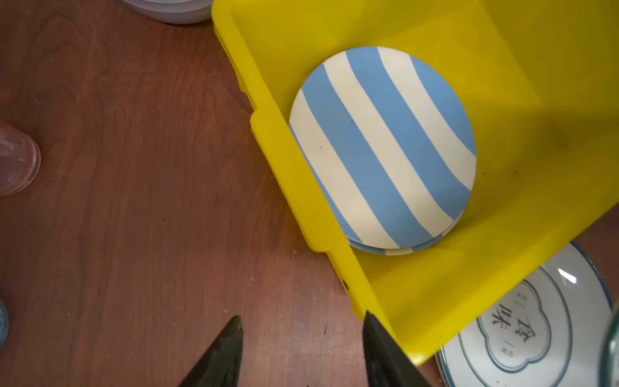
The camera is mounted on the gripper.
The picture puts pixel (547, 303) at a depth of 237 mm.
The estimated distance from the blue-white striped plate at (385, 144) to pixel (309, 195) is 142 mm.
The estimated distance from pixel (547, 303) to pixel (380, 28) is 338 mm.
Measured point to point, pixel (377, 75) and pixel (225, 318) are 281 mm apart.
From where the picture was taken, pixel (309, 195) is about 128 mm away.
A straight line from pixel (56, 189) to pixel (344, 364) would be 309 mm long.
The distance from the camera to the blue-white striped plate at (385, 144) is 230 mm.
